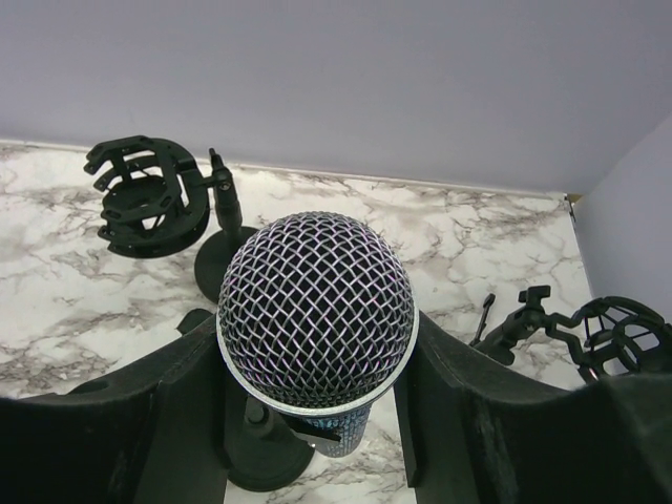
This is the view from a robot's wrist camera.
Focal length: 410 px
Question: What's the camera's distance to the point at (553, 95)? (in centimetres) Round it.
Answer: 49

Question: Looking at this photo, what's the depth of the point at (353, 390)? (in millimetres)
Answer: 96

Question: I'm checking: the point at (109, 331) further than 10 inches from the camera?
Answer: yes

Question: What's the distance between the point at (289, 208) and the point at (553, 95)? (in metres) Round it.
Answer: 0.36

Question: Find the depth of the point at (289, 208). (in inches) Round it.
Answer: 23

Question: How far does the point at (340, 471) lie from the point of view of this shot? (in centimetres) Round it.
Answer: 43

